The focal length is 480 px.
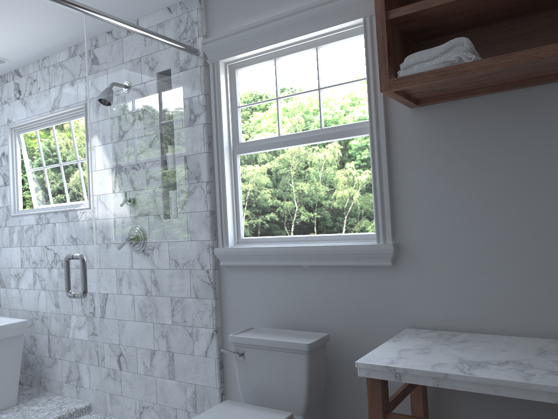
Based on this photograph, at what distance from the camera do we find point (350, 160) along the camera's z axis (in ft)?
48.4

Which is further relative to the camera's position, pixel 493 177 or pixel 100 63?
pixel 100 63

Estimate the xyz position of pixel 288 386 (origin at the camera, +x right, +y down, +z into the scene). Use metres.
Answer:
(0.04, 0.78, 2.13)

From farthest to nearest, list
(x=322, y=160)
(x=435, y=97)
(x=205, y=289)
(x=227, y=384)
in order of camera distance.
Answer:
(x=322, y=160), (x=205, y=289), (x=227, y=384), (x=435, y=97)

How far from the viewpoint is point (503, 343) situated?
1.76 m

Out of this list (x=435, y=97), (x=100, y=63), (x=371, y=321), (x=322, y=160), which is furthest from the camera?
(x=322, y=160)

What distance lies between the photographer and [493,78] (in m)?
1.76

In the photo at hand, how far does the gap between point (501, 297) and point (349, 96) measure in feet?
45.7

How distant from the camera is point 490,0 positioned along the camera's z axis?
1.67 m

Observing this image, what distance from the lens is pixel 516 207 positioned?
1861 mm

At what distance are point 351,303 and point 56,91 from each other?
516 centimetres

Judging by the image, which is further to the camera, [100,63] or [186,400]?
[100,63]

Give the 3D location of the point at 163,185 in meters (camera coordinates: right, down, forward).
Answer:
(-1.35, -0.28, 5.64)

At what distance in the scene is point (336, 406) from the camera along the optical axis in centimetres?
229

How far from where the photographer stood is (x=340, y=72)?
607 inches

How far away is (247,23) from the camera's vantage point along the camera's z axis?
2.57 metres

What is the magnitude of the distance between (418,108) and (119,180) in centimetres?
419

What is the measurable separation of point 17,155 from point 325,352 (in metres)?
5.03

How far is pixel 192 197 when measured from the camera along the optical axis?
572 cm

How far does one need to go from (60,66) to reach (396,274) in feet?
18.2

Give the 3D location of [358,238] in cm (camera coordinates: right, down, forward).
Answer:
(37, 14, 227)

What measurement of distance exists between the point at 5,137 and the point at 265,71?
36.6 ft
